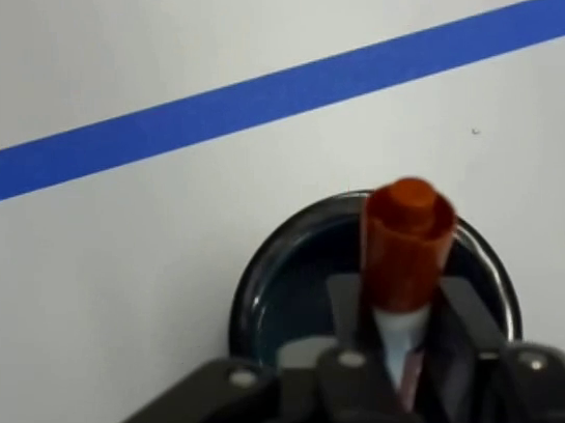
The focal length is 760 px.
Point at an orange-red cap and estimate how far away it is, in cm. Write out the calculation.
Location: (408, 217)
Opposite edges: (408, 177), (408, 311)
Size in pixels = 311 - 177 = 134 px
Physical size ≈ 2.8 cm
Depth = focal length * physical size / size in pixels = 760 * 2.8 / 134 = 15.9 cm
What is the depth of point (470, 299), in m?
0.15
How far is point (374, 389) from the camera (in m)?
0.12
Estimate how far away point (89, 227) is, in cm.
35.2
